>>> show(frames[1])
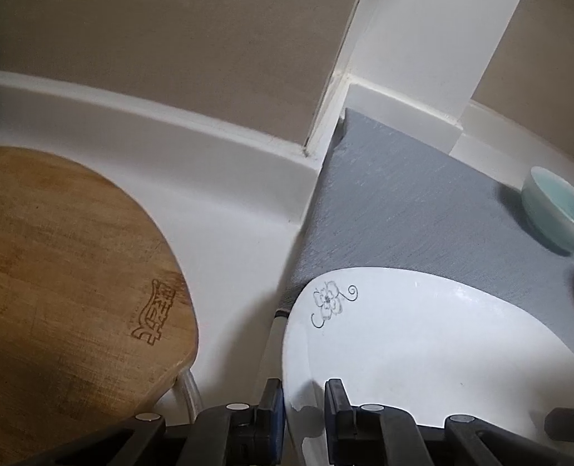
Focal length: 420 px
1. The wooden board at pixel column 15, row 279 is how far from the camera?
About 192 mm.
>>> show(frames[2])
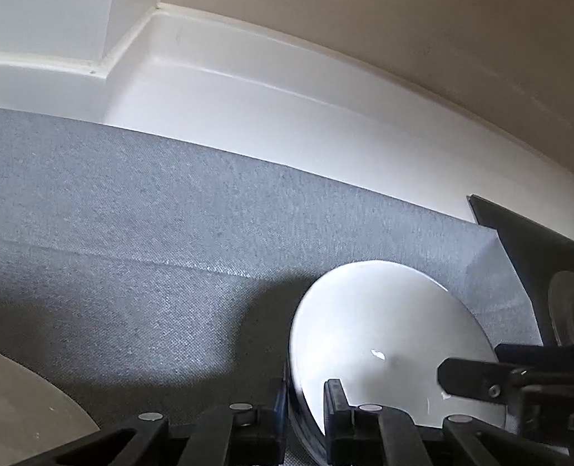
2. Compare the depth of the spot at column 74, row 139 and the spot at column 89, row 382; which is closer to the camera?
Closer: the spot at column 89, row 382
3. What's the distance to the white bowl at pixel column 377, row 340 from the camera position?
198 mm or so.
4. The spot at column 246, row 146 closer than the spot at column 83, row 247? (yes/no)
No
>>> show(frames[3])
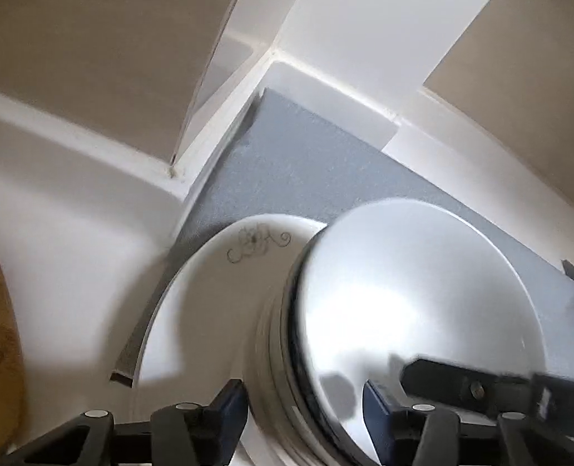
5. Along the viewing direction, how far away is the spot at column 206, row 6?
157 mm or so.
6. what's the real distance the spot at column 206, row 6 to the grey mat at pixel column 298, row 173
About 201 mm, straight-line.
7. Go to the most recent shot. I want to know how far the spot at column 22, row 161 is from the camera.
It's roughly 221 mm from the lens.
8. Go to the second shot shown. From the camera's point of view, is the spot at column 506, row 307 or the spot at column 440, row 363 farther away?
I'd go with the spot at column 506, row 307.
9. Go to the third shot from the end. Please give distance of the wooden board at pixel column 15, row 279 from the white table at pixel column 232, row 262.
Estimated: 137 mm.
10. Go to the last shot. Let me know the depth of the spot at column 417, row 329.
The depth is 178 mm.
